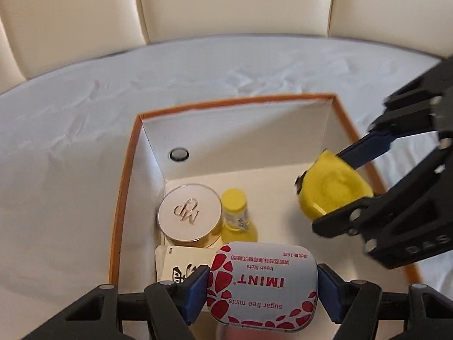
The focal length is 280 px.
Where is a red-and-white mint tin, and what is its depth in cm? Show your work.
Location: (262, 285)
Edge pixels: (259, 329), (266, 243)
Span in the image = √((266 - 259)² + (329 - 243)²) = 86 px
True span ≈ 4.4 cm
Depth = focal length × true span / span in the image = 280 × 4.4 / 86 = 14.3 cm
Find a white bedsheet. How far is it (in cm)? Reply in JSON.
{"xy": [43, 149], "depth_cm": 39.4}
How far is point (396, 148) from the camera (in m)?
0.386
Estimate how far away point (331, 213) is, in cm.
17.3
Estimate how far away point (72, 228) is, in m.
0.310
